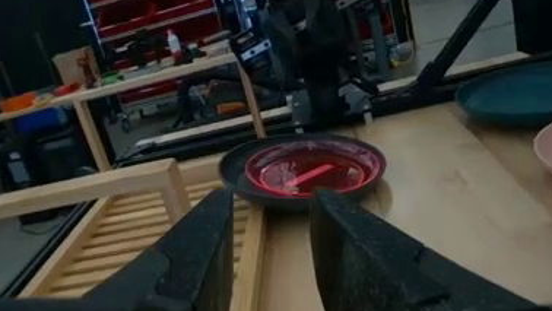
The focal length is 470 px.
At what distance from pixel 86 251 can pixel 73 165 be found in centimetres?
279.2

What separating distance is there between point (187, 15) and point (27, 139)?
5.317ft

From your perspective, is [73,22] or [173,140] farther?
[73,22]

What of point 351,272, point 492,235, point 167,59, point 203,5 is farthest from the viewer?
point 203,5

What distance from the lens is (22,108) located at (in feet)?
9.721

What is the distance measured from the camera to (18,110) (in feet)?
9.598

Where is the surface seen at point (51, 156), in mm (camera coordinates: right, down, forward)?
(-1520, 11, 3088)

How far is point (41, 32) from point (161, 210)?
13.388 feet

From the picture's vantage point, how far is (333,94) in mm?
746

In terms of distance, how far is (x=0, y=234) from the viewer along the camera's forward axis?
10.307 ft

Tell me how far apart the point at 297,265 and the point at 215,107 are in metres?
2.472

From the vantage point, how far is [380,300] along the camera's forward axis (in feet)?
0.235

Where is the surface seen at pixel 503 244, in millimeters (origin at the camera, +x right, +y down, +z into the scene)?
(185, 72, 407)

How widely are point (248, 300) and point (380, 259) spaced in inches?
13.23

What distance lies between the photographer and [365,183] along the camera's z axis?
19.94 inches

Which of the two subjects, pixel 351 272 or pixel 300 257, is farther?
pixel 300 257

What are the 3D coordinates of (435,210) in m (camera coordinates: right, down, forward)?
(0.153, 0.053, 0.475)

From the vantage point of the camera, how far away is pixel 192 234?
0.080 metres

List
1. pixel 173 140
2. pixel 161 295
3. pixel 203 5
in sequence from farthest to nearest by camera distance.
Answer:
pixel 203 5
pixel 173 140
pixel 161 295

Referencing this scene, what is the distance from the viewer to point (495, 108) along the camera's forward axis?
0.655 m

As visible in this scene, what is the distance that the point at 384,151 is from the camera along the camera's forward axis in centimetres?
63.5

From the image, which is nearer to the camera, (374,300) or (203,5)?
(374,300)

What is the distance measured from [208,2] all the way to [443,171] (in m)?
3.672
